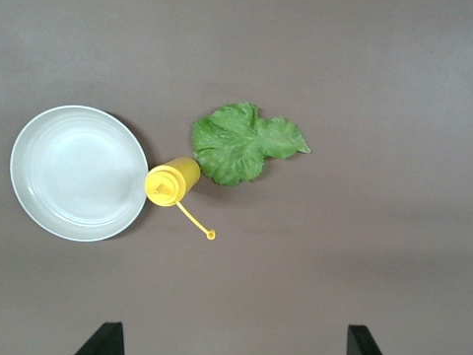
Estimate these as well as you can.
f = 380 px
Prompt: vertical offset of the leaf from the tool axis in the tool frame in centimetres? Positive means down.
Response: -9.1

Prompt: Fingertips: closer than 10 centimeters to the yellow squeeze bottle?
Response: no

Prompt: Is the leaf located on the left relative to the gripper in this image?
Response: yes

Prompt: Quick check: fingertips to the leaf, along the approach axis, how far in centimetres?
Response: 40.6

